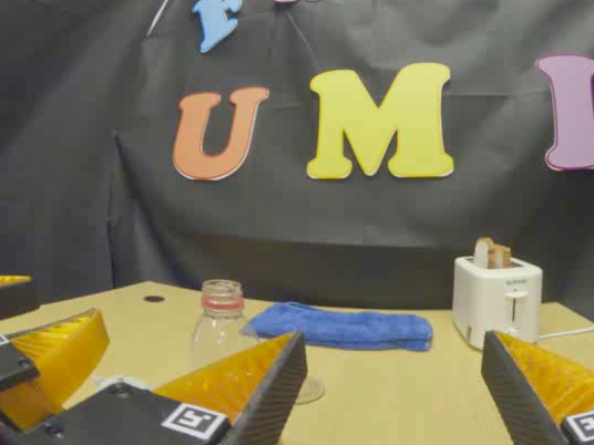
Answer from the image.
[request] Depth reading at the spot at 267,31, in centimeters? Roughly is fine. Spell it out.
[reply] one hundred five centimetres
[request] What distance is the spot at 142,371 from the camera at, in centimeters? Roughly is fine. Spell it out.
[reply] fifty centimetres
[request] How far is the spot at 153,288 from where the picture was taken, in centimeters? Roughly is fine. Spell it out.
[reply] one hundred four centimetres
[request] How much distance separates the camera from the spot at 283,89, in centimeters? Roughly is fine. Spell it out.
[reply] ninety-eight centimetres
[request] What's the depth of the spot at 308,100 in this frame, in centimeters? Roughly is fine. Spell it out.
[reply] ninety-three centimetres
